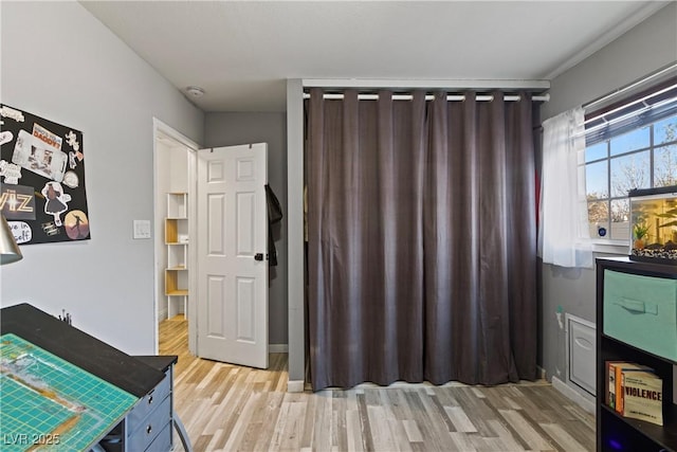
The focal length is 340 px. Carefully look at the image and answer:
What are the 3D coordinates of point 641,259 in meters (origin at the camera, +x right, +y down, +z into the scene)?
(1.45, 0.16, 1.61)

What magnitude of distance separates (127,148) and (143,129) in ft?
0.84

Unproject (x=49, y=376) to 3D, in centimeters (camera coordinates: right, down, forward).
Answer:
(-94, 49, 110)

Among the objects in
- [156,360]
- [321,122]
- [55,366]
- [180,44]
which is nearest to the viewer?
[55,366]

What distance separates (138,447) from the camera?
4.22 ft

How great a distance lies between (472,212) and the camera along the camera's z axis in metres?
2.72

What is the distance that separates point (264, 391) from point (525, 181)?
8.89 ft

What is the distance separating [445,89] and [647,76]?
1260 millimetres

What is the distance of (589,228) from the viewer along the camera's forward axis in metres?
2.41

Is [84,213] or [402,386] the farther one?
[402,386]

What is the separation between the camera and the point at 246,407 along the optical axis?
2475 millimetres

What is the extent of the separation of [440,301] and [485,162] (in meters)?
1.20

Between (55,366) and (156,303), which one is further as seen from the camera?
(156,303)

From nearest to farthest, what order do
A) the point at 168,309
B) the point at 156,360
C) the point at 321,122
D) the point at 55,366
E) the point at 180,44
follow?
the point at 55,366 < the point at 156,360 < the point at 180,44 < the point at 321,122 < the point at 168,309

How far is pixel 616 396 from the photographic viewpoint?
5.57 ft

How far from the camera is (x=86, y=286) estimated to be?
1.82 metres

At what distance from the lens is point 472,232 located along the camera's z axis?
272 centimetres

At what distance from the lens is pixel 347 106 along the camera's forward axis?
8.96 ft

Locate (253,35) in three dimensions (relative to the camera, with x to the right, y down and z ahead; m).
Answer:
(-0.53, -1.17, 2.08)

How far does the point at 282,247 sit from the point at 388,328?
1430 millimetres

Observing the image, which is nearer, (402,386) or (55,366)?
(55,366)

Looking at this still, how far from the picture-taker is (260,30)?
79.9 inches

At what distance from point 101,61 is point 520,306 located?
341 cm
